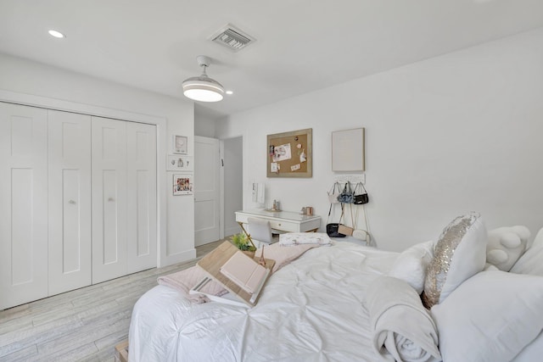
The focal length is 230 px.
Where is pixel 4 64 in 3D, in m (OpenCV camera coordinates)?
(-2.60, -1.14, 2.29)

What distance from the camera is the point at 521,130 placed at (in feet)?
6.60

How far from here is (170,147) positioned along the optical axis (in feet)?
11.4

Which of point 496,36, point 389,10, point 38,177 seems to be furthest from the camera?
point 38,177

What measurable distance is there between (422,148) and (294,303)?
86.0 inches

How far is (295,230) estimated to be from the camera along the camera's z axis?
9.75 ft

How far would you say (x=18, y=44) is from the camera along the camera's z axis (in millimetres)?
2125

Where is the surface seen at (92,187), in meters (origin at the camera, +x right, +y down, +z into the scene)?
(-2.17, 0.08, 2.84)

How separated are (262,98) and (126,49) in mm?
1856

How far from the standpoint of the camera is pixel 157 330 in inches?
42.4

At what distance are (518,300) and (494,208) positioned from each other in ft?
6.29

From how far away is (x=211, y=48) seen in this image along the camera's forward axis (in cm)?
219

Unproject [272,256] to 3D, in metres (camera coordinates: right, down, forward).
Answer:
(0.01, 0.59, 1.82)

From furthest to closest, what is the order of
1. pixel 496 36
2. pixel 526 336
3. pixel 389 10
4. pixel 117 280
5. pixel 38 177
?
1. pixel 117 280
2. pixel 38 177
3. pixel 496 36
4. pixel 389 10
5. pixel 526 336

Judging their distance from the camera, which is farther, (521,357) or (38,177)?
(38,177)

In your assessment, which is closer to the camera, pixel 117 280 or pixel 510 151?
pixel 510 151

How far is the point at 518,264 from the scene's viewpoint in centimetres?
104

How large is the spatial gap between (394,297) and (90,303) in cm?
293

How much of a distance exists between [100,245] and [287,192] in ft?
8.42

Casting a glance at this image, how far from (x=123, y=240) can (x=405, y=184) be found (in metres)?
3.54

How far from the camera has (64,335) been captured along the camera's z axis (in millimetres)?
1960

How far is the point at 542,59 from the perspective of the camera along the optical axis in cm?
193

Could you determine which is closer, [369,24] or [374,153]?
[369,24]
